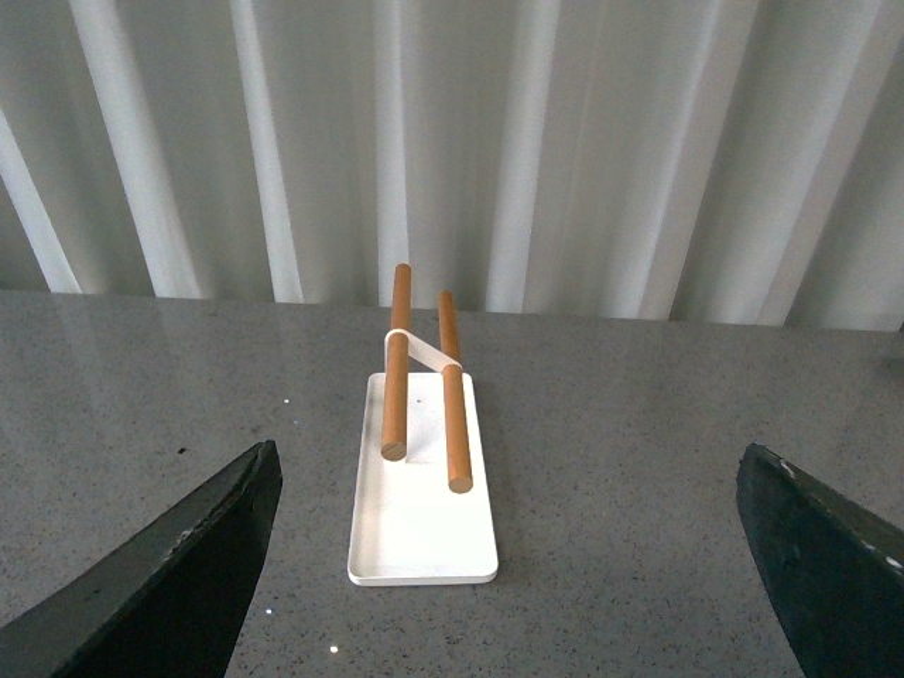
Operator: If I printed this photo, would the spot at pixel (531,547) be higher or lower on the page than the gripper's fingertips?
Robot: lower
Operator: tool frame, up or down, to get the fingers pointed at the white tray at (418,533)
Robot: down
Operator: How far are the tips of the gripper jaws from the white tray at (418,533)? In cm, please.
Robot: approx. 34.2 centimeters
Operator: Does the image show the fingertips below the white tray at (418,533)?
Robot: no
